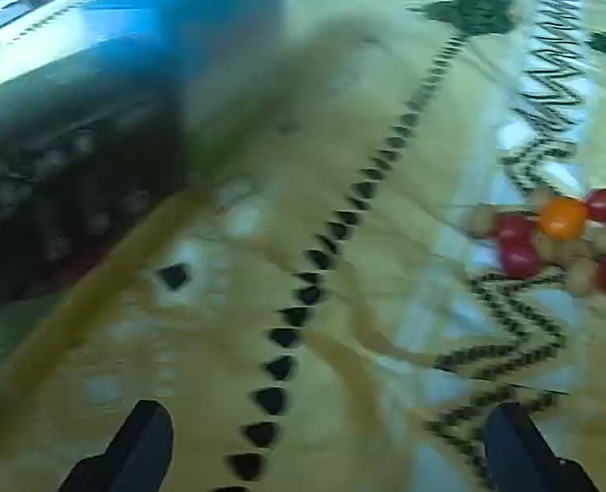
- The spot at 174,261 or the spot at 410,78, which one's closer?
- The spot at 174,261
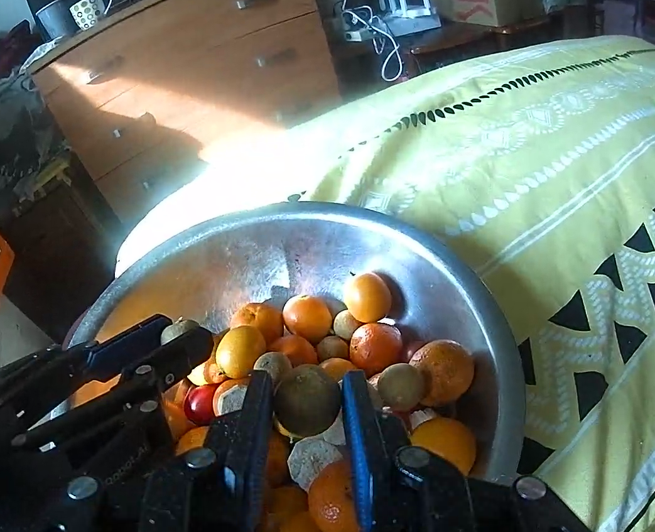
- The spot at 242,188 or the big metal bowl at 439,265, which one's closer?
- The big metal bowl at 439,265
